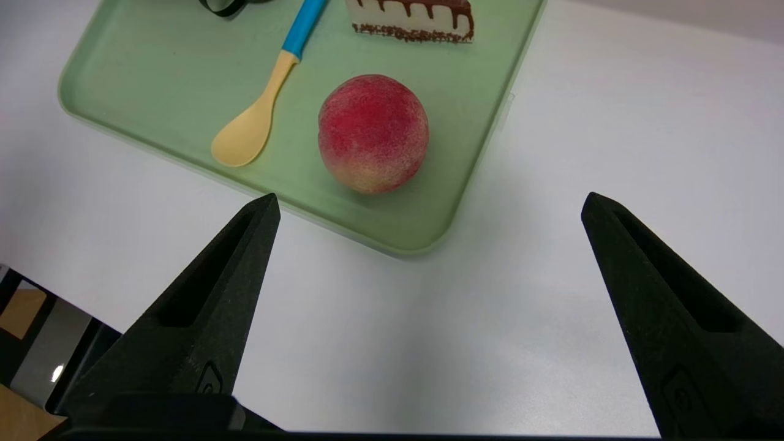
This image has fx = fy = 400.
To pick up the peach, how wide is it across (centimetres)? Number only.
6.9

